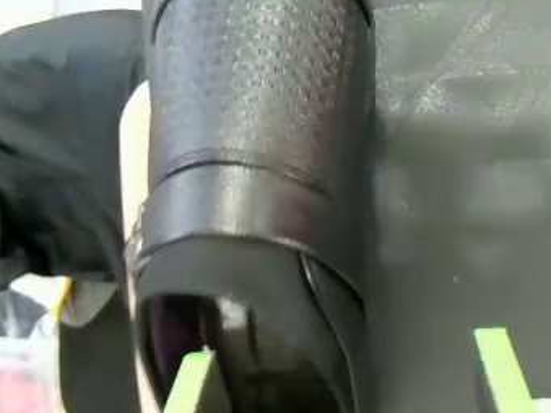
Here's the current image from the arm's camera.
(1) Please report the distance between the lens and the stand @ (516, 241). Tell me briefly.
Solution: Estimated at 215 mm.
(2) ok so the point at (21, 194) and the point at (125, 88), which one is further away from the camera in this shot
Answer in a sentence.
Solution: The point at (21, 194) sits farther back.
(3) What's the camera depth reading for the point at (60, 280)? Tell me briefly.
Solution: Roughly 898 mm.
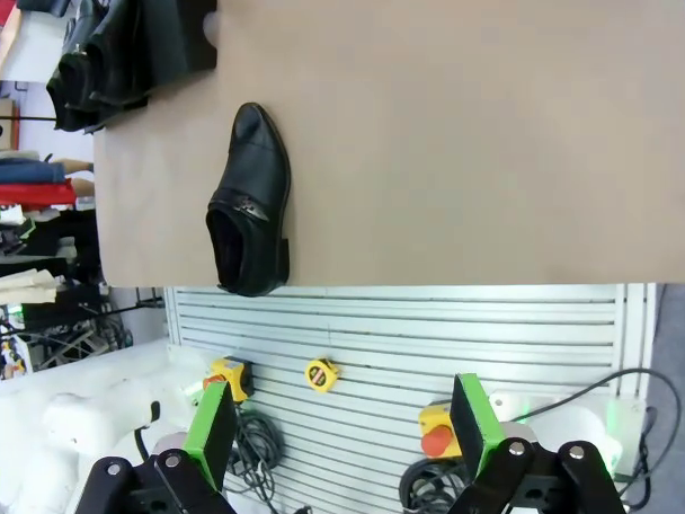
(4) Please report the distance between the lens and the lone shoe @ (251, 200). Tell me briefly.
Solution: Estimated at 523 mm.
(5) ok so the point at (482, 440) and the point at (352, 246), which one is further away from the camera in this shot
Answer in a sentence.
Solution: The point at (352, 246) sits farther back.
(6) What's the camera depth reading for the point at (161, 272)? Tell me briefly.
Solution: Roughly 766 mm.
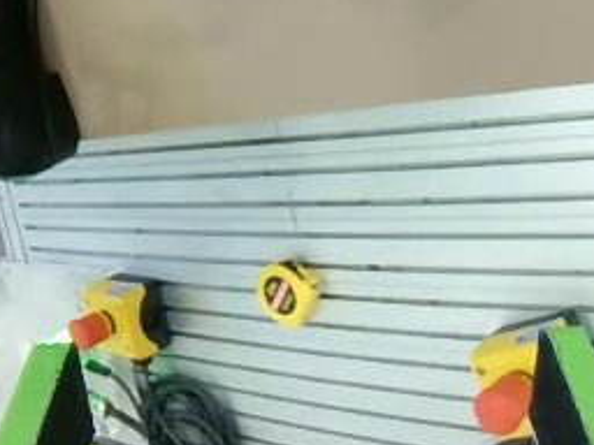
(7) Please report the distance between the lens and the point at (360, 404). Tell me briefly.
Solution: Estimated at 812 mm.
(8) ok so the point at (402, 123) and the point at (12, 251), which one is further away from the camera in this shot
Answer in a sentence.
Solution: The point at (12, 251) sits farther back.
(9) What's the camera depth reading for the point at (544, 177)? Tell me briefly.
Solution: Roughly 613 mm.
